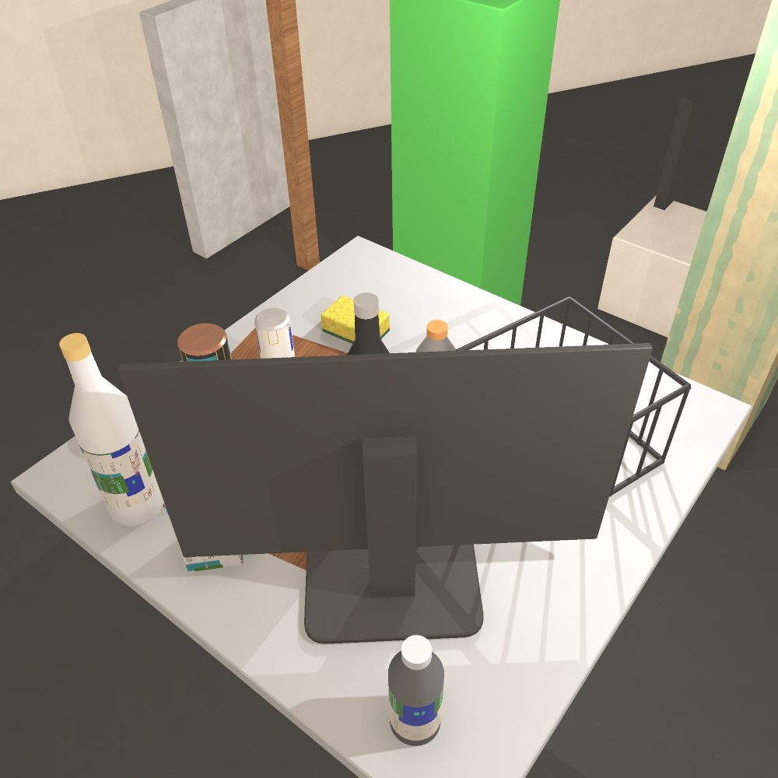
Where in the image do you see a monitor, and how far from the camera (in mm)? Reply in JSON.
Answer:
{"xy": [313, 433], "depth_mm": 801}

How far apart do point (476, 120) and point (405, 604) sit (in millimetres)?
1377

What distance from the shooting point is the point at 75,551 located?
197.8 centimetres

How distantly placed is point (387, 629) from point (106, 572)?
1.22 meters

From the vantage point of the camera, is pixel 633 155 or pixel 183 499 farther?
pixel 633 155

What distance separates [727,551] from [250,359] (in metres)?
1.61

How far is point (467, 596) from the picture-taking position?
978 mm

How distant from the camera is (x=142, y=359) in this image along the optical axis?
2.49 meters

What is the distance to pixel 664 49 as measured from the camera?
3923 millimetres

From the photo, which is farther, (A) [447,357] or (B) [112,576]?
(B) [112,576]

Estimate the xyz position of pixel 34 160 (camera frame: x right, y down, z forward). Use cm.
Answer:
(-142.6, -91.9, 315.2)

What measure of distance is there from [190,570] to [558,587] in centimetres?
47.4

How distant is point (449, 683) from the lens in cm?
90.9

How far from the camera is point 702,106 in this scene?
146.15 inches

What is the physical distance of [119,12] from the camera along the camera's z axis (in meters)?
2.91

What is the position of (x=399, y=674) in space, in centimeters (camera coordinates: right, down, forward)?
(1.0, 28.3, 77.9)

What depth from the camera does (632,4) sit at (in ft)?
12.11

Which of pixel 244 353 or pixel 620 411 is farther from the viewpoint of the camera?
pixel 244 353
